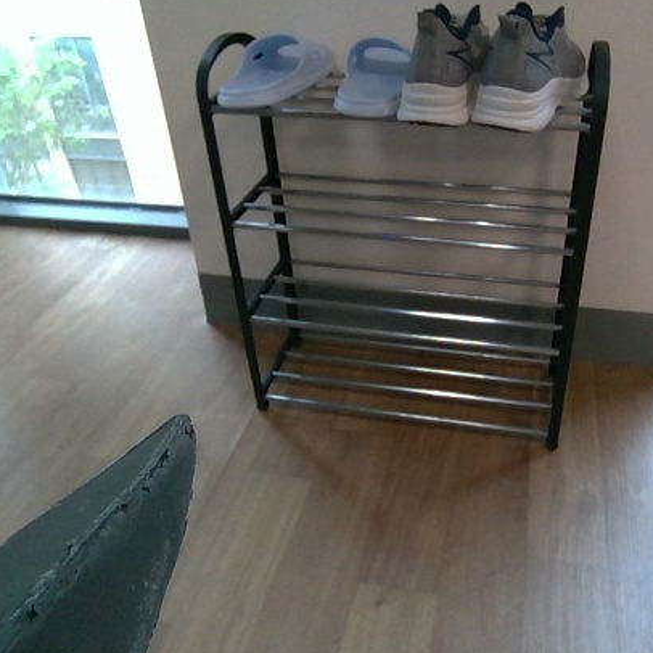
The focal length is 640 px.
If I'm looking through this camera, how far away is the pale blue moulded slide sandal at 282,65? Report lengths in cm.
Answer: Depth: 85.7cm.
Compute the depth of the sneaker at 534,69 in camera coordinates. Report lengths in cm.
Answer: 70.4cm.
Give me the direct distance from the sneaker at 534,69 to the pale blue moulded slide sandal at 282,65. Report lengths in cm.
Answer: The distance is about 34.9cm.
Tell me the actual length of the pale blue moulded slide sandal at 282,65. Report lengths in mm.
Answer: About 155mm, I think.
